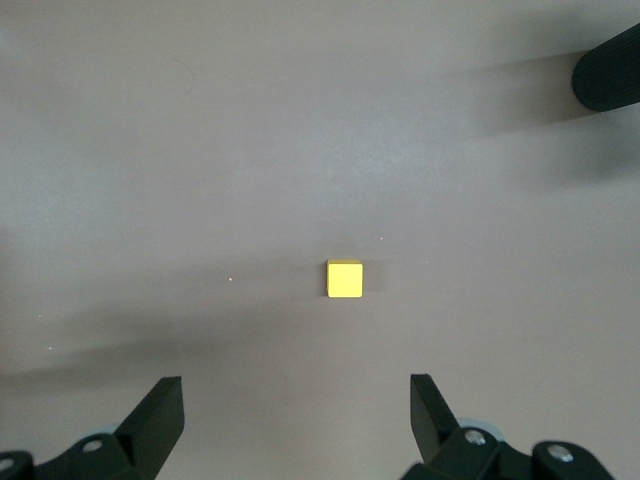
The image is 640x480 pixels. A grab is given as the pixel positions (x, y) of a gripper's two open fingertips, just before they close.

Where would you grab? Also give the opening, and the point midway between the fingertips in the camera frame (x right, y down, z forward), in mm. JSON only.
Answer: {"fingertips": [[321, 276], [365, 276]], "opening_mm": 69, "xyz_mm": [32, 54, 601]}

